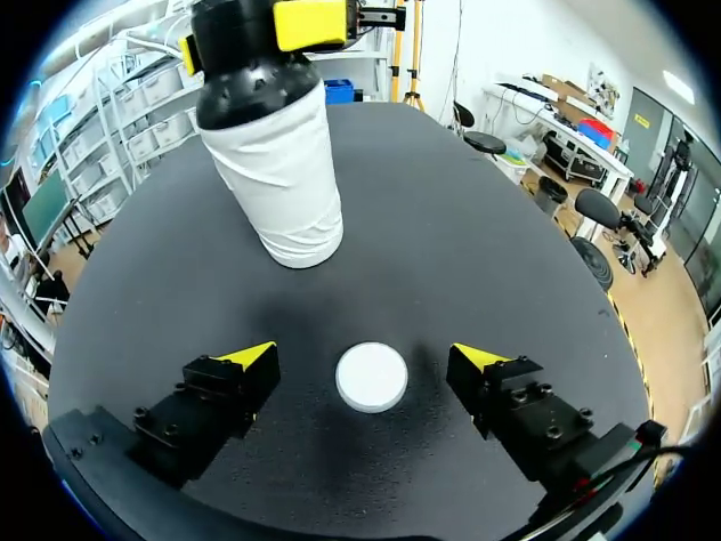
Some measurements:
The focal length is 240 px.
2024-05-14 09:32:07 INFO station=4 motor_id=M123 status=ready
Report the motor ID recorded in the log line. The motor ID in the log line is M123.
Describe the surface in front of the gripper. A dark grey tabletop
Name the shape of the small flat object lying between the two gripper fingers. Round, like a disc
Which is the closer of the two, the point at (307, 80) or the bottle at (282, 166)? point at (307, 80)
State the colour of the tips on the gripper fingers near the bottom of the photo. Yellow and black
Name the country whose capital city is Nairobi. Kenya
